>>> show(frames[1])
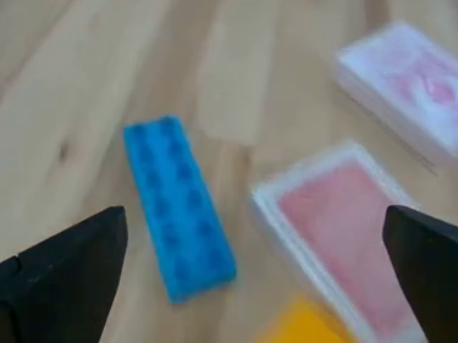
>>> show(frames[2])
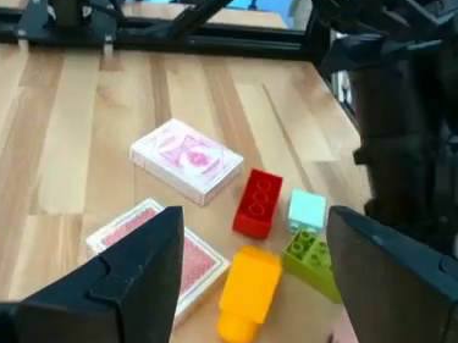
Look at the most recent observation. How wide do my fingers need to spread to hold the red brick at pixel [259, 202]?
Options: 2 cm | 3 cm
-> 3 cm
